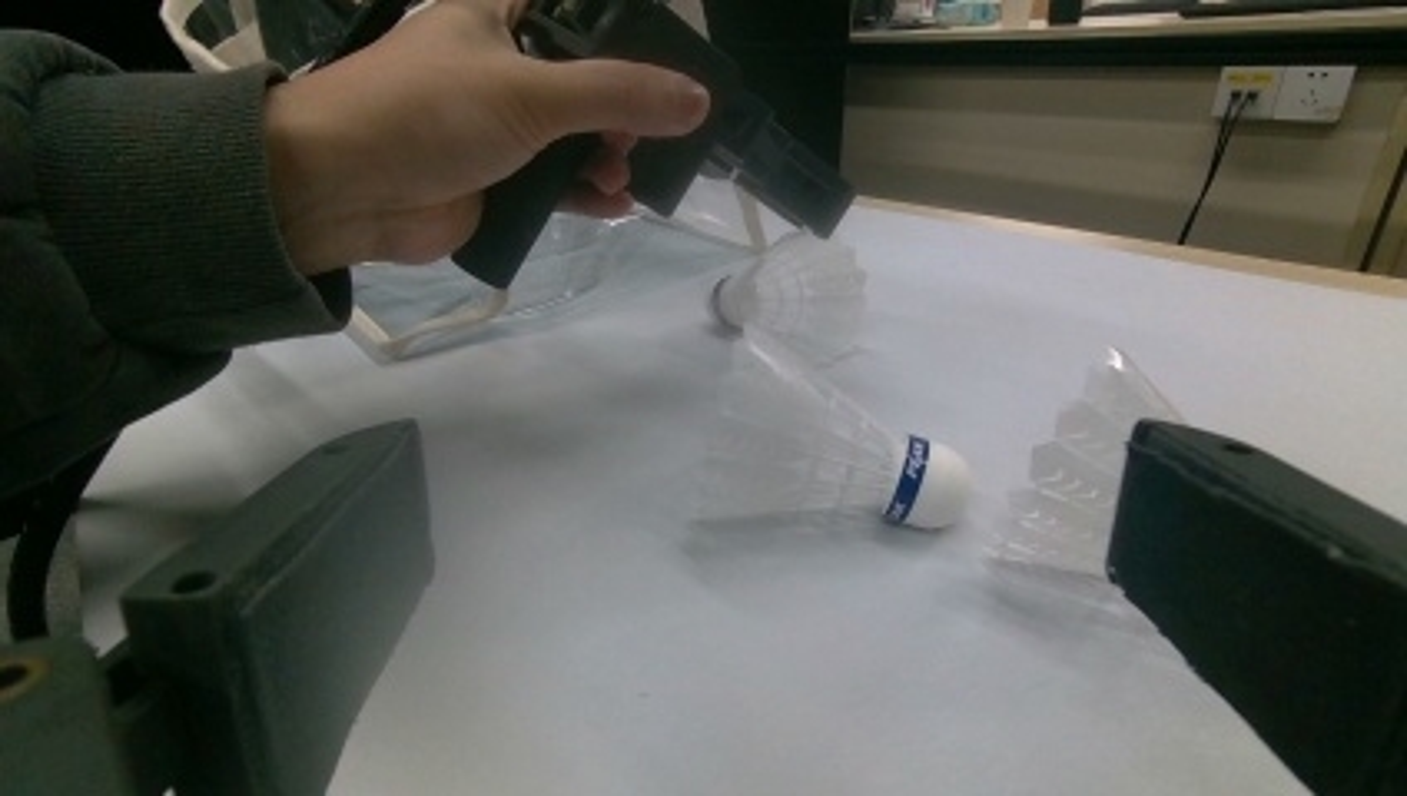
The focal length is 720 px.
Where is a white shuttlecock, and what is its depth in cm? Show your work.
Position in the image: (794, 296)
Edges: (745, 270), (859, 315)
Span in pixels = √((859 − 745)² + (315 − 270)²) = 123 px
Physical span ≈ 5.8 cm
Depth = focal length × physical span ÷ span in pixels = 720 × 5.8 ÷ 123 = 34.0 cm
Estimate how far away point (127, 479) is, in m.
0.277
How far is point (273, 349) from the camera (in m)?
0.383
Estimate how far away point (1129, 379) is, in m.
0.173
